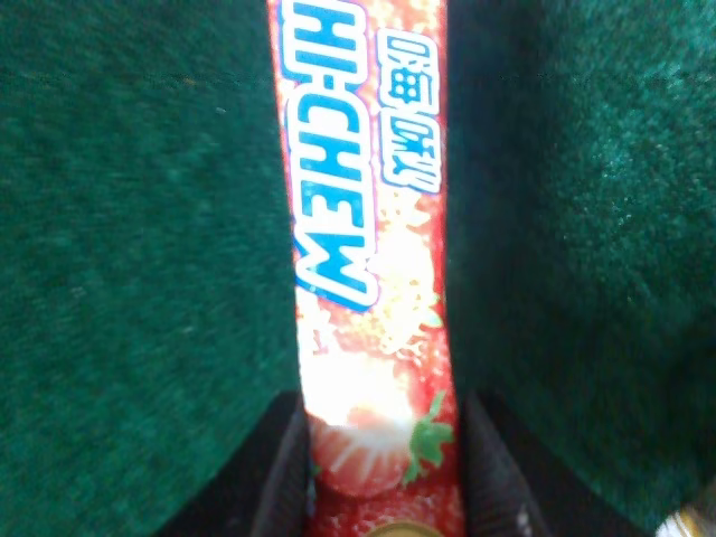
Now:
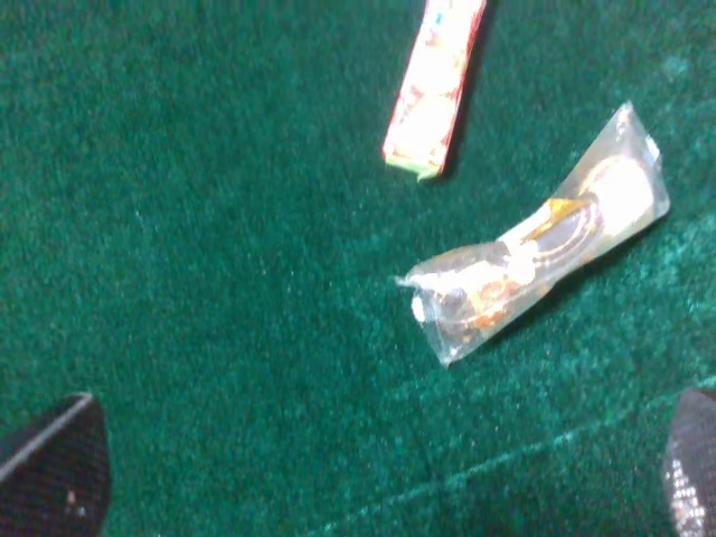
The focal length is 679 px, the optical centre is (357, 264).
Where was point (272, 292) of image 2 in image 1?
out of view
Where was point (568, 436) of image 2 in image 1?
out of view
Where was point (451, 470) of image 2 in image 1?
out of view
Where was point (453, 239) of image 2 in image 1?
out of view
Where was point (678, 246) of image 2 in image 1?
out of view
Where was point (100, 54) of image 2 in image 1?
out of view
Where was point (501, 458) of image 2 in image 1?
out of view
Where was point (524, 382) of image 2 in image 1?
out of view
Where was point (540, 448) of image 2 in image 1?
out of view
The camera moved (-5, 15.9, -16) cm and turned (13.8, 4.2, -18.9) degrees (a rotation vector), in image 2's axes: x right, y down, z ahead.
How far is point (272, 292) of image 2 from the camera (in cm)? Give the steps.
In image 1: out of view, so can't triangulate
Depth by eye ≈ 33.1 cm
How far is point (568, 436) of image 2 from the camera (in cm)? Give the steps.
In image 1: out of view, so can't triangulate
Depth by eye ≈ 31.6 cm
